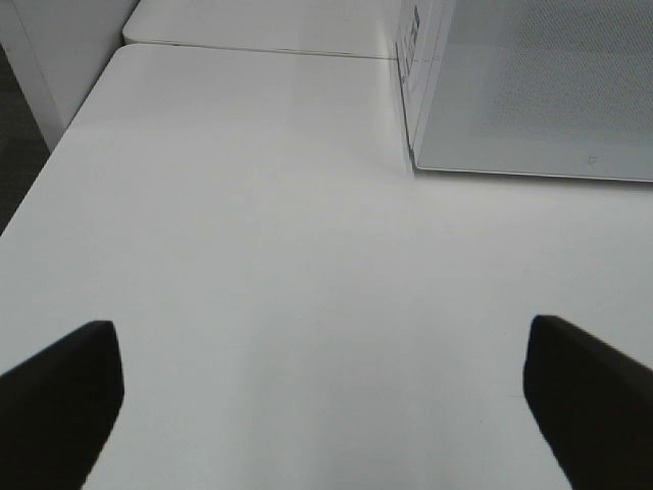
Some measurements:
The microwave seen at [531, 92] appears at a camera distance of 46.3 centimetres.
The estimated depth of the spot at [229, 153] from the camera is 56.9 centimetres.
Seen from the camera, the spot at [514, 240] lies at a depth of 48.0 centimetres.
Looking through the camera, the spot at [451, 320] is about 42.5 centimetres away.
